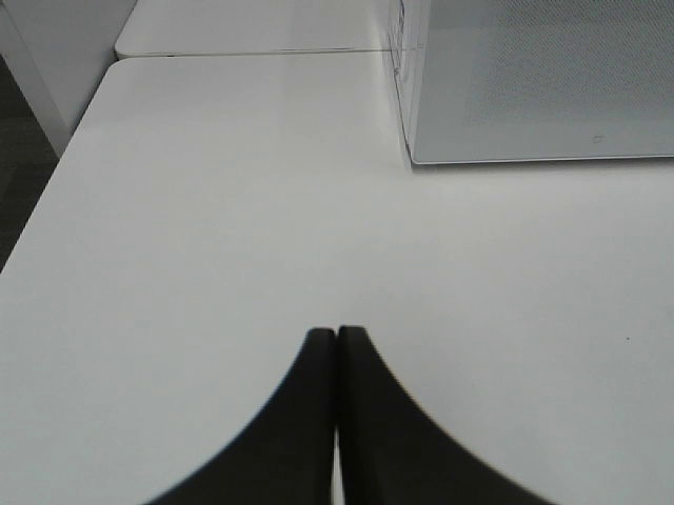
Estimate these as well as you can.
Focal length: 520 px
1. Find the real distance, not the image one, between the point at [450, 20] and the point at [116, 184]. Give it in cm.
approximately 35.1 cm
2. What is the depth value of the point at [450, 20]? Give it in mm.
approximately 397 mm
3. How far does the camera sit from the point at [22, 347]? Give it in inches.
approximately 15.9 in
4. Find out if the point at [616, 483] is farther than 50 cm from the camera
nope
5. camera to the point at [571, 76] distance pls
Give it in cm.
approximately 43.9 cm
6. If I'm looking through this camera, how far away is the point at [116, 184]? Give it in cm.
approximately 52.4 cm
